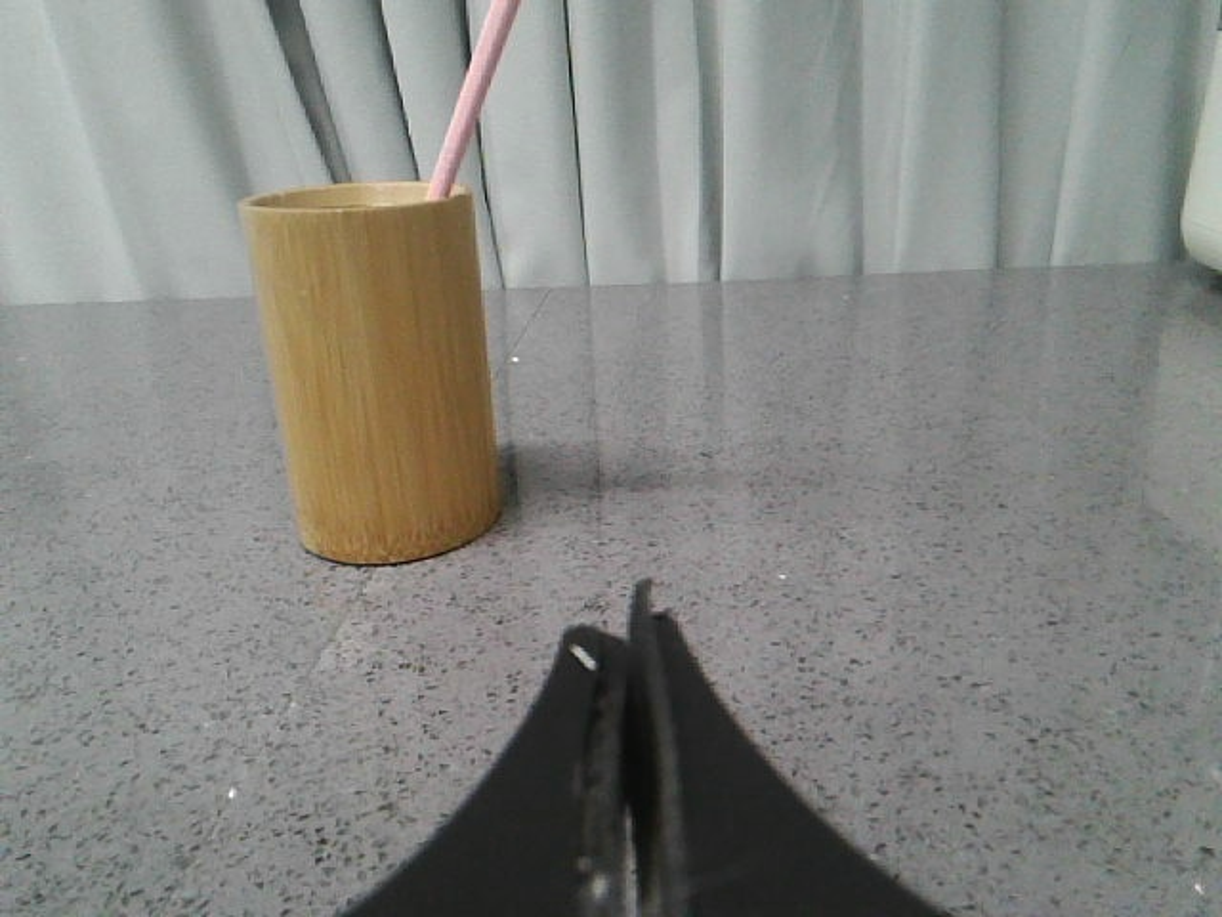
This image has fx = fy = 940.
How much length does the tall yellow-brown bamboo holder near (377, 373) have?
Approximately 5.9 inches.
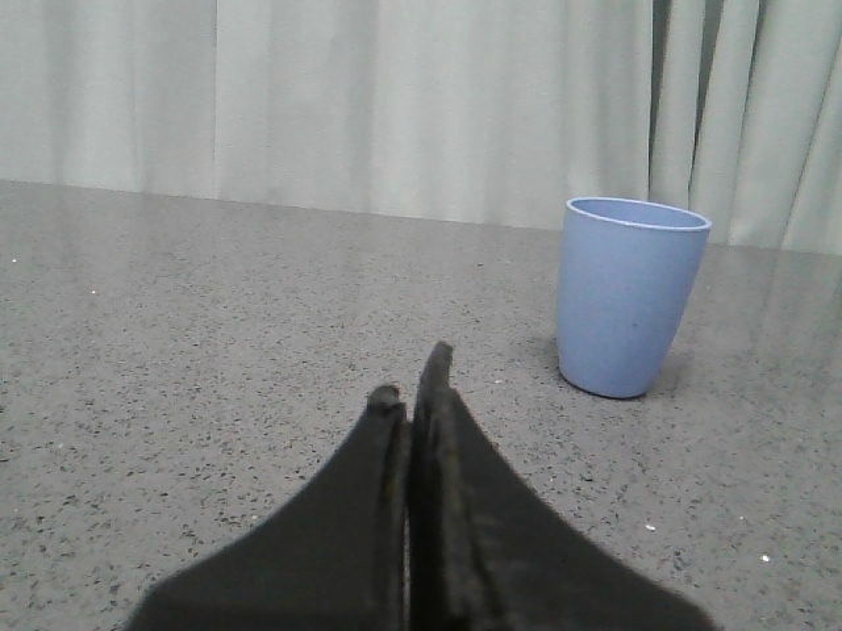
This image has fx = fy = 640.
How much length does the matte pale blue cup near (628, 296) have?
Approximately 4.8 inches.
